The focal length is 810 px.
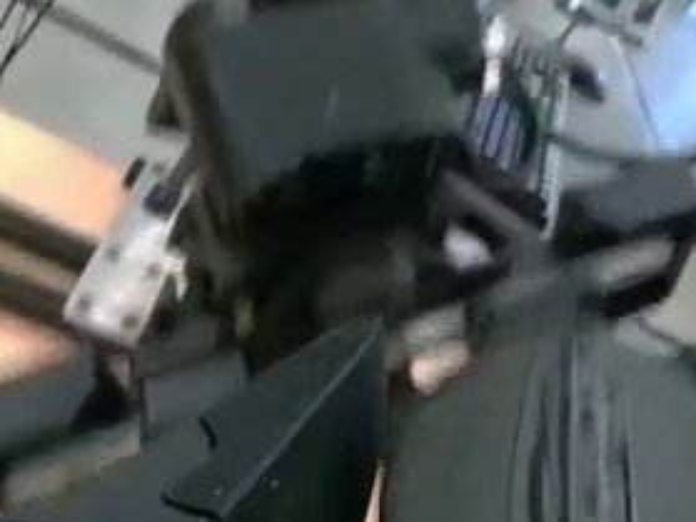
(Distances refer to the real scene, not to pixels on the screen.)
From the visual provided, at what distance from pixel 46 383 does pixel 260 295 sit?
0.046m

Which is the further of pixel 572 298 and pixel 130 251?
pixel 130 251

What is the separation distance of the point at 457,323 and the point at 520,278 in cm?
1.9

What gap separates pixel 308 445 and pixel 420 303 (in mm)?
115

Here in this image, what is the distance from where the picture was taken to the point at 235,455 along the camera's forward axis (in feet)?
0.234

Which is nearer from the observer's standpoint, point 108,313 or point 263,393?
point 263,393

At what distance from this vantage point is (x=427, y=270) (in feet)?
0.633

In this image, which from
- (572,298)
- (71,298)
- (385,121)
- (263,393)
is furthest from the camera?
(71,298)

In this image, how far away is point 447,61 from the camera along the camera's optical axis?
0.532ft

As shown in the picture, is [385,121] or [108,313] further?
[108,313]

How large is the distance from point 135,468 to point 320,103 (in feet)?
0.326

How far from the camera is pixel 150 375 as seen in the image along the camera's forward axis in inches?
7.25

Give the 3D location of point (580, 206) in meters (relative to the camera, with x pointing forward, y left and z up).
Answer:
(0.192, -0.057, 0.013)

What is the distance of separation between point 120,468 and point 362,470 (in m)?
0.033

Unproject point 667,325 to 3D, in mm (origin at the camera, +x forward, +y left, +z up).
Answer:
(2880, -1185, -246)

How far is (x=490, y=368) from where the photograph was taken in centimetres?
10.3

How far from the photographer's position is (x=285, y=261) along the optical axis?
190 millimetres

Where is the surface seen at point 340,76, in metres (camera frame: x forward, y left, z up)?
(0.159, 0.001, 0.036)

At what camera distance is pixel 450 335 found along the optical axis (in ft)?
0.650

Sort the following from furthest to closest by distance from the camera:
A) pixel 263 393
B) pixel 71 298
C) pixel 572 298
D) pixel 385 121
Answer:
pixel 71 298, pixel 572 298, pixel 385 121, pixel 263 393

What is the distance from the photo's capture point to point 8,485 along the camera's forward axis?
7.01 inches

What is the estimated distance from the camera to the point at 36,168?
0.651 m

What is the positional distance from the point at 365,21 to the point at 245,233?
0.056 meters
